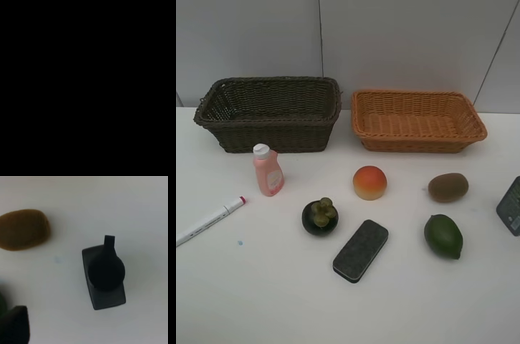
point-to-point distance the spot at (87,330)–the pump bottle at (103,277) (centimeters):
15.0
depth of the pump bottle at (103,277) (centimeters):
18.1
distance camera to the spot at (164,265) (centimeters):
31.5
